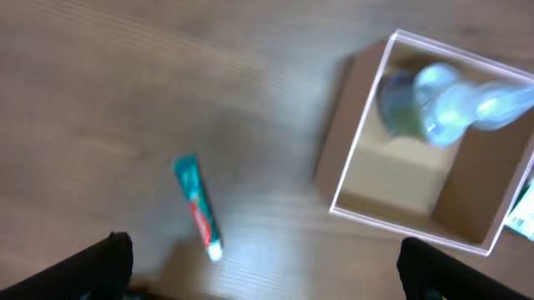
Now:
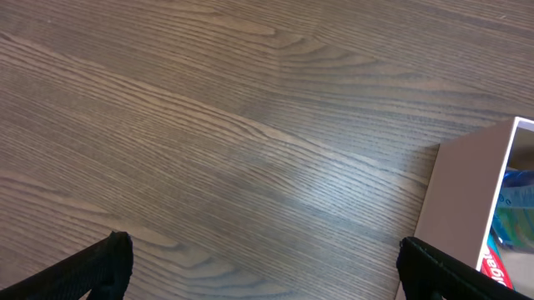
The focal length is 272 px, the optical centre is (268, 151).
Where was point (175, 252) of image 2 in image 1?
[141, 158]
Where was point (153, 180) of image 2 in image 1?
[109, 100]
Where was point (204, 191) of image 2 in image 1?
[157, 107]
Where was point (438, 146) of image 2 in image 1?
[354, 56]
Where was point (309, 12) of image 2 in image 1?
out of view
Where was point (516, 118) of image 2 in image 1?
[393, 36]
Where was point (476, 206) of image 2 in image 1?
[360, 107]
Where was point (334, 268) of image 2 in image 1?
[268, 160]
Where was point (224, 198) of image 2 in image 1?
[175, 112]
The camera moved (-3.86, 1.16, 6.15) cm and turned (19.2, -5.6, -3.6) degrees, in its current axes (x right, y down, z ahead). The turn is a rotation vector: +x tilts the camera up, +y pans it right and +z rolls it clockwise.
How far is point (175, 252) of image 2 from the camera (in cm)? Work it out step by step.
Same point in image 1: (141, 158)
Lens distortion: small
Without the rotation = (141, 158) rotated by (-19.2, 5.6, 3.6) degrees = (162, 244)
Disparity in x = 162 − 175 = -13 px
Pixels from centre = 162 − 268 = -106 px
Depth = (focal length × move right − pixels from centre × move ahead) ÷ disparity = (272 × (-3.86) − (-106) × 6.15) ÷ (-13) = (-1049.92 − (-651.9)) ÷ (-13) = -398.02 ÷ (-13) = 30.6 cm
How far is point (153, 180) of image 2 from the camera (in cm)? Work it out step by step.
Same point in image 1: (109, 100)
Lens distortion: small
Without the rotation = (109, 100) rotated by (-19.2, 5.6, 3.6) degrees = (145, 184)
Disparity in x = 145 − 153 = -8 px, too small to triangulate
Depth ≈ 32.1 cm
